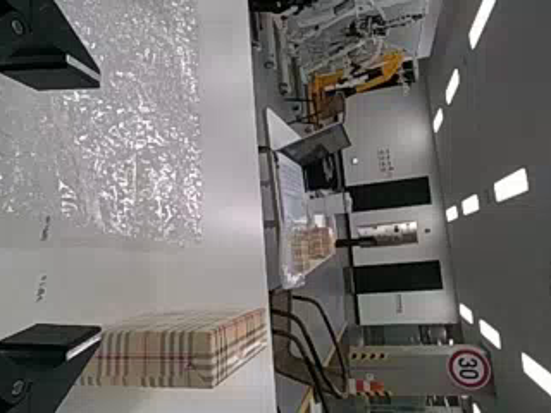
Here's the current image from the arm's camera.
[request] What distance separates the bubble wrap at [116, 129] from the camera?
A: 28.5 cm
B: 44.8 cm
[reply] A
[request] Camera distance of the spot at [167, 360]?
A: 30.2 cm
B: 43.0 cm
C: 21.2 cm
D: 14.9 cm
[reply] C
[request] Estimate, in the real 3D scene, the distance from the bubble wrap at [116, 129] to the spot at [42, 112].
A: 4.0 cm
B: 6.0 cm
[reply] B
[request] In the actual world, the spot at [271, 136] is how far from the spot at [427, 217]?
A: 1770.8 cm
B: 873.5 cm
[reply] B
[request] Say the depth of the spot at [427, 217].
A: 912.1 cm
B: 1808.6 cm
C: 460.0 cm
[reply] A
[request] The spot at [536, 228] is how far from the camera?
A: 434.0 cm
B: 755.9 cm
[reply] A
